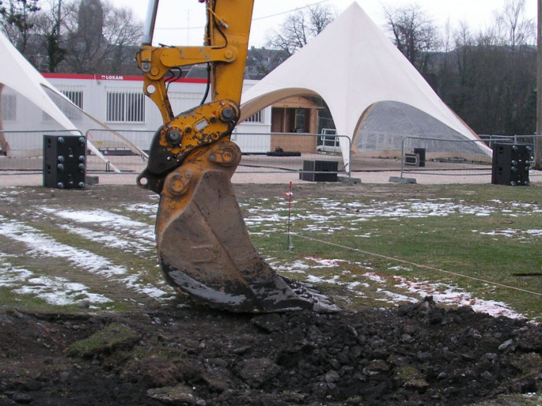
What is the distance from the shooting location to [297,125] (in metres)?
48.0

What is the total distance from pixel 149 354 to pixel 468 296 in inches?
142

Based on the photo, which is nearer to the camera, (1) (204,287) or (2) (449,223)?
(1) (204,287)

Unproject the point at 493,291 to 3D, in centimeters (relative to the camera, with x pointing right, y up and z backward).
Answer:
(218, -87, -810)

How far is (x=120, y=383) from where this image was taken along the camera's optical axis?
16.6ft

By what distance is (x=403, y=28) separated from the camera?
2322 inches

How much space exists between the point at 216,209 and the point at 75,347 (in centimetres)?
163

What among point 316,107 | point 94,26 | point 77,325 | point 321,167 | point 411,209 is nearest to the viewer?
point 77,325

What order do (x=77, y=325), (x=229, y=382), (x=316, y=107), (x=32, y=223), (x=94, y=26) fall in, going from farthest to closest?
(x=94, y=26), (x=316, y=107), (x=32, y=223), (x=77, y=325), (x=229, y=382)

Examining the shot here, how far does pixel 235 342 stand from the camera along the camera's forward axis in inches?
242

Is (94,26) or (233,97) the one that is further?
(94,26)

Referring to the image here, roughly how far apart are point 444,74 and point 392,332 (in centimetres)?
5097

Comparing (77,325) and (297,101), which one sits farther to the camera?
(297,101)

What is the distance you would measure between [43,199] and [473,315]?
11.4m

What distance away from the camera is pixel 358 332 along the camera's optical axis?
6.33 m

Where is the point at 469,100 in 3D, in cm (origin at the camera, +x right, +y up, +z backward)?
(1259, 647, -5287)

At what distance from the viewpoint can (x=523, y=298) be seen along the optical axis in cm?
783

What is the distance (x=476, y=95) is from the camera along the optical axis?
172 ft

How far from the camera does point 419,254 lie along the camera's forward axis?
10370mm

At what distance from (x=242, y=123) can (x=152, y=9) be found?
1245 inches

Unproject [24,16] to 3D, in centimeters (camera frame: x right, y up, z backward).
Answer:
(-1146, 871, -3997)

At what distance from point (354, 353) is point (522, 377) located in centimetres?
115

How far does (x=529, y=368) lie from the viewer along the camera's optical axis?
5509 mm
